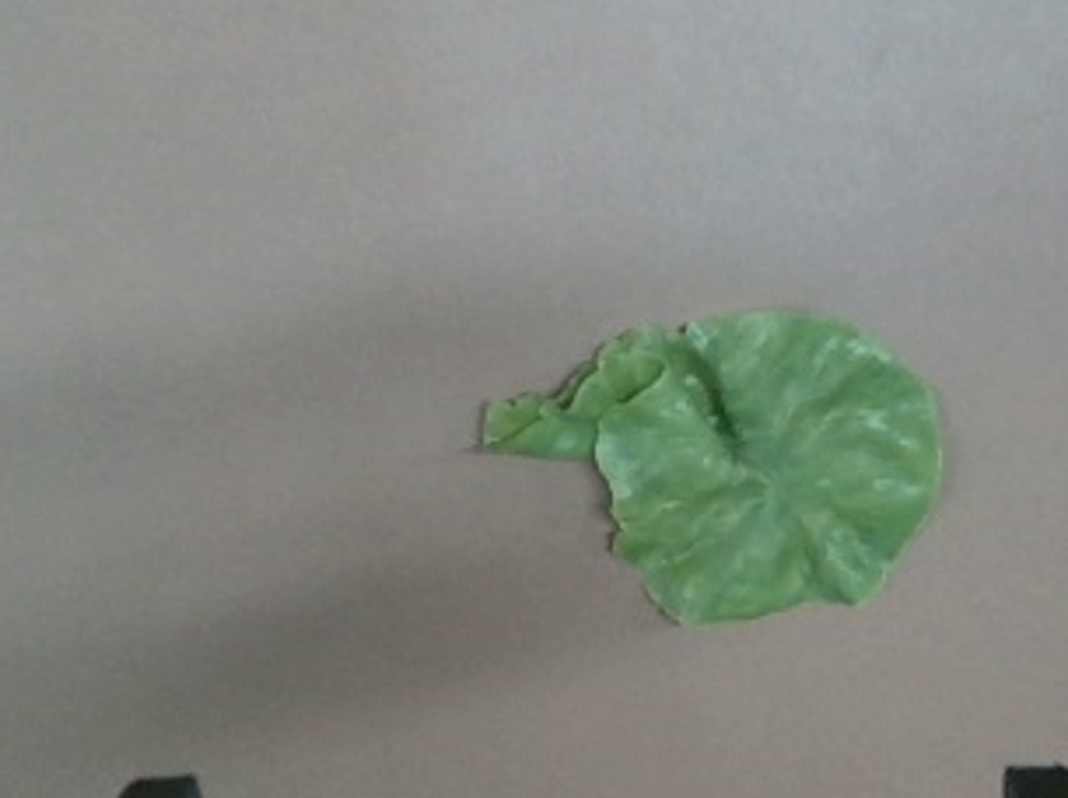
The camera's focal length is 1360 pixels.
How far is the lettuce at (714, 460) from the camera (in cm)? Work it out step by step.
Actual size ≈ 10.3 cm
Opposite edges: (693, 324), (740, 621)
Apparent size = √((740 - 693)² + (621 - 324)²) = 301 px
Distance from the camera = focal length × actual size / apparent size = 1360 × 10.3 / 301 = 46.5 cm
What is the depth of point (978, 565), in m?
0.46
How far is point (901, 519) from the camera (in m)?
0.45
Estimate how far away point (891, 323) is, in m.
0.45
